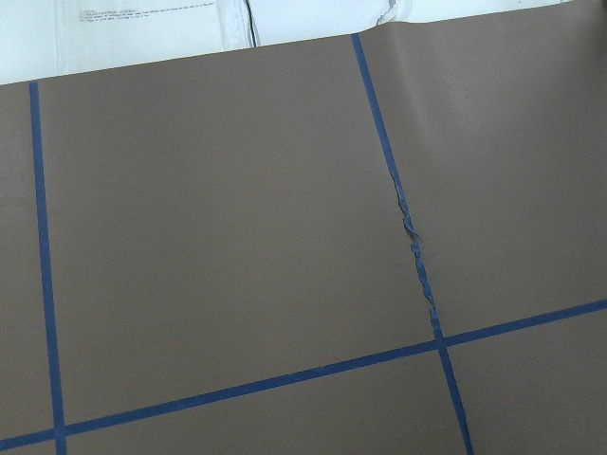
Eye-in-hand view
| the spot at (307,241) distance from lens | 502 millimetres |
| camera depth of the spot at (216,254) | 491 millimetres |
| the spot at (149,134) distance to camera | 522 millimetres |
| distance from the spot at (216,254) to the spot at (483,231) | 310 millimetres |
